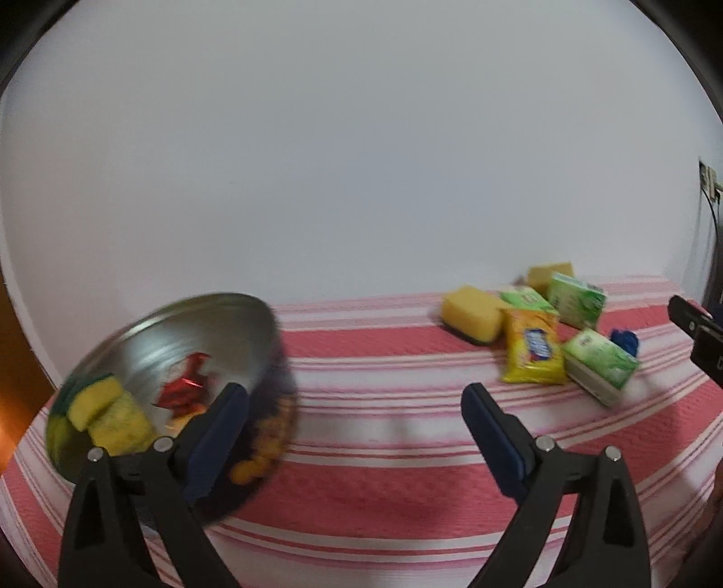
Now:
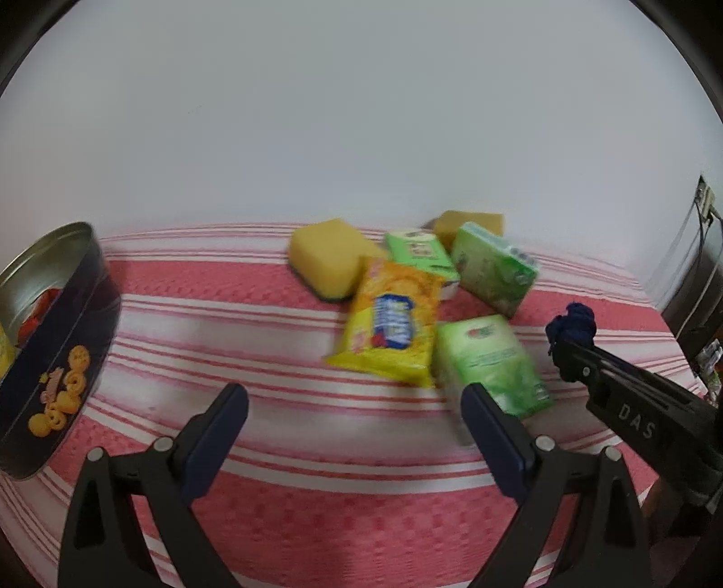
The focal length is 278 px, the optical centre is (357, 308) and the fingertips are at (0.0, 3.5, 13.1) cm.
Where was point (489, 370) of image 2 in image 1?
[602, 360]
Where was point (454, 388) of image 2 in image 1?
[588, 376]
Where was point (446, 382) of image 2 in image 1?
[577, 376]
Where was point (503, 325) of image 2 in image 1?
[596, 334]
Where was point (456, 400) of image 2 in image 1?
[590, 384]
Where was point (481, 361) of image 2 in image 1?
[595, 356]
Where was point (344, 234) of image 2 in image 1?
[480, 294]
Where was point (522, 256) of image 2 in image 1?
[594, 288]
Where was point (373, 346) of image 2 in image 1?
[532, 361]
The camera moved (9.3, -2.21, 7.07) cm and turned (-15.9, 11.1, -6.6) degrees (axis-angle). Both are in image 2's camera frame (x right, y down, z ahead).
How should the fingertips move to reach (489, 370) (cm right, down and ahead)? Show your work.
Match in image 1: (602, 360)
Lens distortion: too large to triangulate
Estimated depth ≈ 14.0 cm
Right of the camera ≈ 7.4 cm
Down from the camera ≈ 3.4 cm
From the fingertips = (right, down, depth) − fingertips = (7.4, 3.4, 14.0) − (0.0, 3.5, 13.1) = (7.4, -0.1, 0.9) cm
Between the fingers? no
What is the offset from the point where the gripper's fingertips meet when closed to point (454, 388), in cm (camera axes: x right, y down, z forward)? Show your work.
Match in image 1: (588, 376)
Lens distortion: too large to triangulate
Estimated depth ≈ 14.5 cm
Right of the camera ≈ 5.5 cm
Down from the camera ≈ 4.5 cm
From the fingertips = (right, down, depth) − fingertips = (5.5, 4.5, 14.5) − (0.0, 3.5, 13.1) = (5.5, 1.0, 1.4) cm
Between the fingers? no
